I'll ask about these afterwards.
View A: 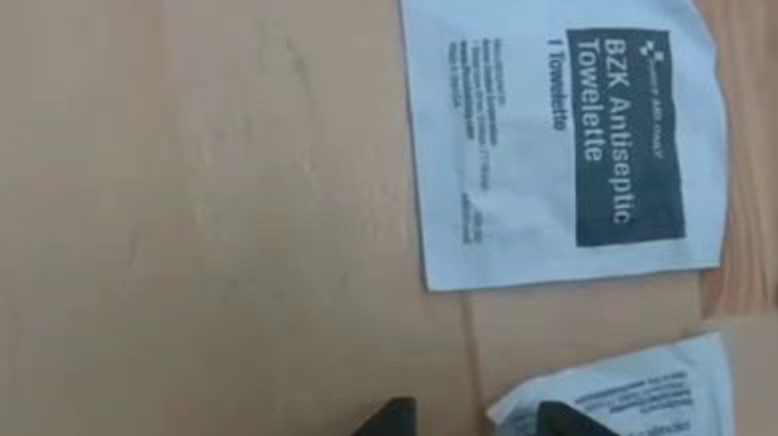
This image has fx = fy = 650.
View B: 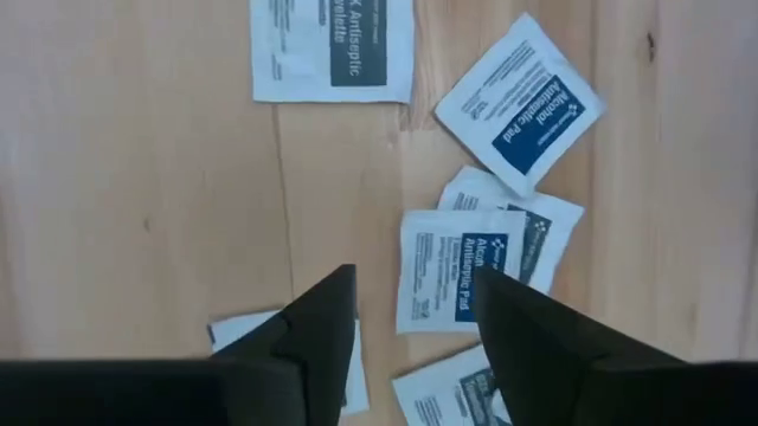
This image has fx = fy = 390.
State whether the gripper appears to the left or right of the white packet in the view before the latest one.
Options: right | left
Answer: left
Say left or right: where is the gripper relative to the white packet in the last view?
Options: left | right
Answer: left
